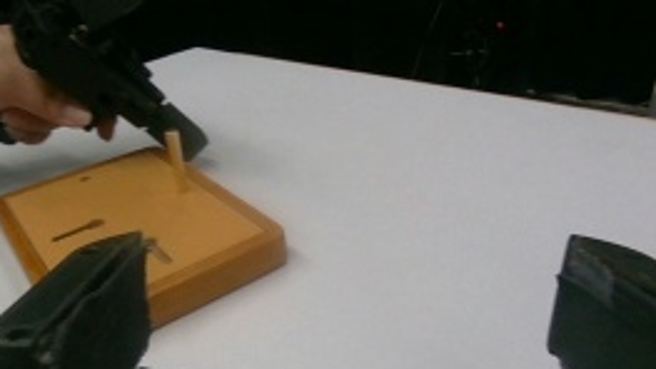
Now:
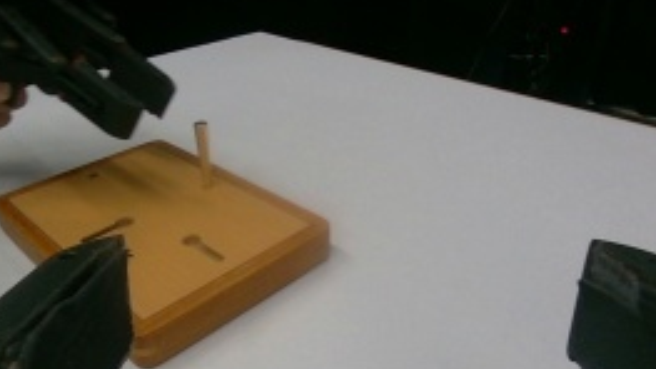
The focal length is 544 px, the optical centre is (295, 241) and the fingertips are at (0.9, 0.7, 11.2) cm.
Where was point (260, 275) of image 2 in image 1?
[204, 278]
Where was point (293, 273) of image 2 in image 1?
[243, 277]
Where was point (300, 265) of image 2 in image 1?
[252, 270]
